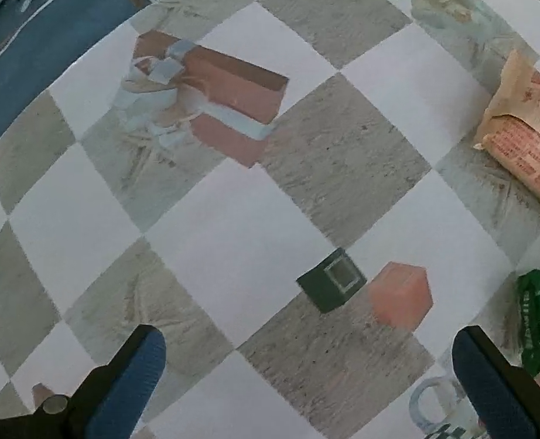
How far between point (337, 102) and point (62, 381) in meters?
0.202

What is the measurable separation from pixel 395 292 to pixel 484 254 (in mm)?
51

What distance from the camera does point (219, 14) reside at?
0.599ft

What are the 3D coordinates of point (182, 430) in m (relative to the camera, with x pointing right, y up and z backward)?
(-0.044, -0.099, -0.147)

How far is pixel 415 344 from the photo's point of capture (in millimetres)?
149

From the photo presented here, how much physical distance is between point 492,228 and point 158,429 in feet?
0.635

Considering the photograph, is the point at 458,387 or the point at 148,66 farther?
the point at 148,66

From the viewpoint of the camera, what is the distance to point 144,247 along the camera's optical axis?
0.163 meters

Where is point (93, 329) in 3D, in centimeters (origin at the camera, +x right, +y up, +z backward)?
(-8.8, -5.3, -15.7)

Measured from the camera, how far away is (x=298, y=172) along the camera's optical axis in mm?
165

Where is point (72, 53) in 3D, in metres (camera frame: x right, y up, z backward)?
(-0.126, 0.103, -0.185)

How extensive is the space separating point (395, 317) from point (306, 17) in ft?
0.542

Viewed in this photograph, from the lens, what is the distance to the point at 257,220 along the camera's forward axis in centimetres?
16.2

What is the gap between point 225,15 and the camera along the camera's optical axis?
182mm

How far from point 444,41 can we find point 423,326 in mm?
159

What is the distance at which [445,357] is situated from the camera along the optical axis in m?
0.147

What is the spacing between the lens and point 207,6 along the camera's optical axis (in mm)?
184

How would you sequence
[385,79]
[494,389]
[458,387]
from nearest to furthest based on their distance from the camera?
[494,389] → [458,387] → [385,79]

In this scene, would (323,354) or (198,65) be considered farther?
(198,65)

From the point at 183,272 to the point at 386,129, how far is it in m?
0.118

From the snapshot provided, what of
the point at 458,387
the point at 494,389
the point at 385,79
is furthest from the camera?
the point at 385,79

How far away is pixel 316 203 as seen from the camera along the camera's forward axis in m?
0.162
